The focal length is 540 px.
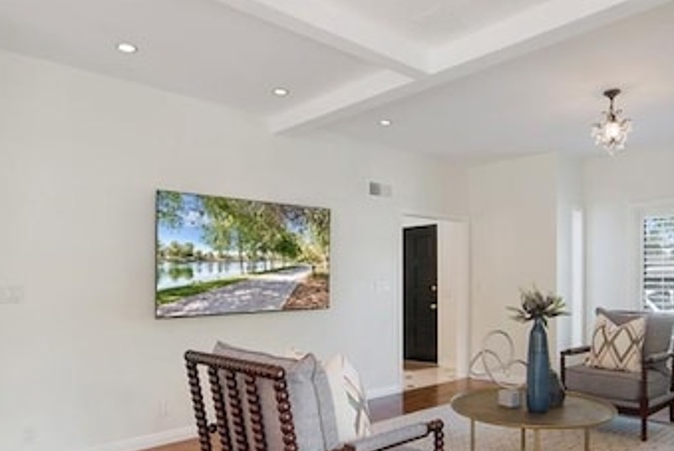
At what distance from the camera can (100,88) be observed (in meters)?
4.25

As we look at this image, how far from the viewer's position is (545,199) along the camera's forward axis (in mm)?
6217

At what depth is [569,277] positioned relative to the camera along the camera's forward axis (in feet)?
20.4

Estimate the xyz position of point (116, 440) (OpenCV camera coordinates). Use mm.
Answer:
(-1629, 1621, 4064)

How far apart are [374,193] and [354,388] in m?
3.88

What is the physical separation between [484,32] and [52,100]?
2.93 meters

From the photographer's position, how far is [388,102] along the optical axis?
14.5 feet

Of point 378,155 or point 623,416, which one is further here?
point 378,155

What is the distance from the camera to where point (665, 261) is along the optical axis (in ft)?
19.0

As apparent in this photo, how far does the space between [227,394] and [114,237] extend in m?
2.48

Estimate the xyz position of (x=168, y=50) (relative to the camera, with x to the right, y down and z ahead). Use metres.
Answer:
(-1.06, -1.10, 3.77)

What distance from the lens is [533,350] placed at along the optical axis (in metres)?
3.15

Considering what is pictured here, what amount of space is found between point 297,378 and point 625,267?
17.9 ft

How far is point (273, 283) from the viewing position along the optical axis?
195 inches

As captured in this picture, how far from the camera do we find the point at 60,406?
12.6 feet

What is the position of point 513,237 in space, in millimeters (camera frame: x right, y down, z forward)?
(2208, 166, 6525)

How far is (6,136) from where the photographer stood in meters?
3.84

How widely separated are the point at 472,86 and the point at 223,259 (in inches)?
96.9

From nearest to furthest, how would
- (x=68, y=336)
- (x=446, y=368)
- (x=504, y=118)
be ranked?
(x=68, y=336) → (x=504, y=118) → (x=446, y=368)

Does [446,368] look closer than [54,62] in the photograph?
No

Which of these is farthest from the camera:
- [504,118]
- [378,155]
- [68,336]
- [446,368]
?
[446,368]

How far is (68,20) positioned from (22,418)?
2516 millimetres

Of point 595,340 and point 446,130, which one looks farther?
point 446,130
